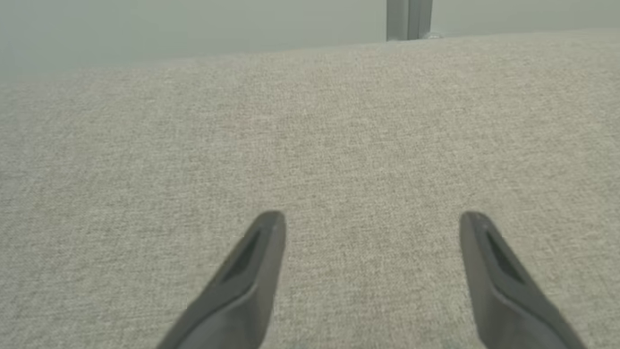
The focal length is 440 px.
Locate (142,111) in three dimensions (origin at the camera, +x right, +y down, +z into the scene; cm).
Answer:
(-9.4, -3.5, 26.1)

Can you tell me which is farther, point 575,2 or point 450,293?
point 575,2

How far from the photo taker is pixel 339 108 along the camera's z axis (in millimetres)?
241

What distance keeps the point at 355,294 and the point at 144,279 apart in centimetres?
7.6

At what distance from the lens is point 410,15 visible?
640mm

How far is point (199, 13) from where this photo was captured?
61.4 centimetres

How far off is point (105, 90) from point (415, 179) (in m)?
0.211

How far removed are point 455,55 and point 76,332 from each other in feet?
0.881

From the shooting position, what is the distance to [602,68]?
258 millimetres

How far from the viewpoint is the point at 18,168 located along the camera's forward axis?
22.5 cm

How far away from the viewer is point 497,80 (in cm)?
25.4

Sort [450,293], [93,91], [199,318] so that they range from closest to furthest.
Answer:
[199,318]
[450,293]
[93,91]

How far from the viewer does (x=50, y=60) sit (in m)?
0.638

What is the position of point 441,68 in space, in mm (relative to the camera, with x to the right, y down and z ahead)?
(85, -68, 278)

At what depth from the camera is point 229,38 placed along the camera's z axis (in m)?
0.635

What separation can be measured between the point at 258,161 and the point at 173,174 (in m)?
0.038

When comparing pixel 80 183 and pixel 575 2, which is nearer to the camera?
pixel 80 183

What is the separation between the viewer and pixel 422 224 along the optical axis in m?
0.166

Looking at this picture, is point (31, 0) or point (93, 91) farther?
point (31, 0)

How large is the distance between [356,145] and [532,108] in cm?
9.9

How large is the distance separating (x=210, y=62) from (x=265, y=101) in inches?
3.54

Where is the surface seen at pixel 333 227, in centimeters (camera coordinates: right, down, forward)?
(0.9, 2.1, 16.9)

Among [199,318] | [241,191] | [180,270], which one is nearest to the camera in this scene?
[199,318]
